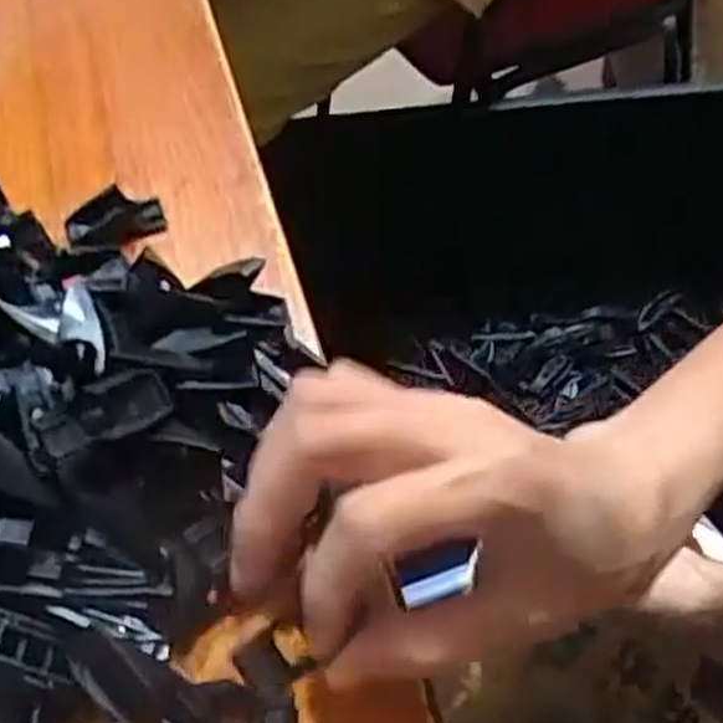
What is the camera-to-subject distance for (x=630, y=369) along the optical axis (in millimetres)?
986

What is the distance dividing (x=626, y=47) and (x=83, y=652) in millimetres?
964

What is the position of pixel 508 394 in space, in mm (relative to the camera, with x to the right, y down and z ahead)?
(149, 34, 931)

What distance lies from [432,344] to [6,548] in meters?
0.726

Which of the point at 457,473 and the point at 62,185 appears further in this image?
the point at 62,185

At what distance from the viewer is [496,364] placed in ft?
3.162

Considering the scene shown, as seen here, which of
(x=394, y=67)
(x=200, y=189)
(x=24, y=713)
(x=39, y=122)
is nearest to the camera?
(x=24, y=713)

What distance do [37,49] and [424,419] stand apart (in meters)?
0.376

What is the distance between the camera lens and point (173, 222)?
0.404 m

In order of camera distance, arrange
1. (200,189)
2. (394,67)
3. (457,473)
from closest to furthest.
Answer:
(457,473), (200,189), (394,67)

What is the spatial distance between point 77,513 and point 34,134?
0.250 m

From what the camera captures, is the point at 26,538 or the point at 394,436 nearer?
the point at 394,436

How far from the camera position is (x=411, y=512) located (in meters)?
0.223

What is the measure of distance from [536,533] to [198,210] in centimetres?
24.1

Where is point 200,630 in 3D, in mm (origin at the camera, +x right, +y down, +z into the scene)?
(-50, 84, 284)

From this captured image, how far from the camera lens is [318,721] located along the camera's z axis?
0.267 meters

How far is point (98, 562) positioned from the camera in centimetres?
27.4

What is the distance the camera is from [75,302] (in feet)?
1.063

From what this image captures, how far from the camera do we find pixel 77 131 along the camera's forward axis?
45.7cm

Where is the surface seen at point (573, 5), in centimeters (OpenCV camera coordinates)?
(21.4, -35.8, 94.5)

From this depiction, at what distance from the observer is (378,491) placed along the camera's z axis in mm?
229

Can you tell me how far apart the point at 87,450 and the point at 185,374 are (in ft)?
0.177
